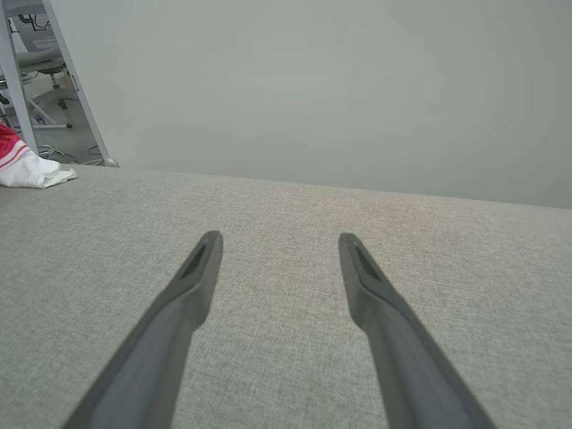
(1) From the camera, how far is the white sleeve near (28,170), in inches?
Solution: It's about 14.6 in away.
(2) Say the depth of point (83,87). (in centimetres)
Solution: It's 67.0 cm away.
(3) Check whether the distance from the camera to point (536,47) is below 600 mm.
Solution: Yes
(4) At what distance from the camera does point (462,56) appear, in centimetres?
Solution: I'd estimate 40.3 cm.
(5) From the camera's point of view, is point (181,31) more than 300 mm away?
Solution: Yes
